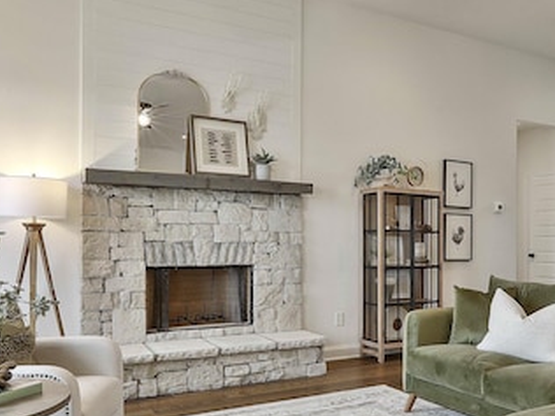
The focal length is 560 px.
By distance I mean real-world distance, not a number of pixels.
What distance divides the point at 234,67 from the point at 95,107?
3.74 feet

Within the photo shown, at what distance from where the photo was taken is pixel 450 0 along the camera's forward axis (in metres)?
4.97

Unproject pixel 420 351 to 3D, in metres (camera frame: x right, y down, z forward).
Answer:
(0.85, 0.85, 3.22)

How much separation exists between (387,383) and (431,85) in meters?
3.03

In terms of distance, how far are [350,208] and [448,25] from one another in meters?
2.10

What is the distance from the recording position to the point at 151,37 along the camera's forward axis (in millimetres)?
4374

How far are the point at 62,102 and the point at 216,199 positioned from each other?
1.29 metres

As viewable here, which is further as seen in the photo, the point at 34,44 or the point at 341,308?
the point at 341,308

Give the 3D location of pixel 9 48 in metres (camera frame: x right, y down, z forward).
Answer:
(-1.77, -1.05, 3.95)

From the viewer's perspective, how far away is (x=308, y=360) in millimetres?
4356

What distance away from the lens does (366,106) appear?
5224 mm

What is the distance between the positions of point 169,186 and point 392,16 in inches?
108

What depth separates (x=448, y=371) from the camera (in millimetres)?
2975

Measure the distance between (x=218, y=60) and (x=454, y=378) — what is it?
9.90 ft

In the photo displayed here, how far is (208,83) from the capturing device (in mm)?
4556

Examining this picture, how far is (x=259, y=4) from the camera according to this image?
187 inches

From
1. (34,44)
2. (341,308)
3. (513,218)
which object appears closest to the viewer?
(34,44)

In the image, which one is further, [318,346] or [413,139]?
[413,139]

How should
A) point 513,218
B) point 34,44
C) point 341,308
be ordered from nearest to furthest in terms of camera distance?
point 34,44
point 341,308
point 513,218

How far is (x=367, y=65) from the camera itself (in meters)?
5.25

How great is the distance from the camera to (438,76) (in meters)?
5.63

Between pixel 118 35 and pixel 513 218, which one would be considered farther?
pixel 513 218

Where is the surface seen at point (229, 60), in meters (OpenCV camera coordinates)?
(-0.38, -1.17, 4.63)
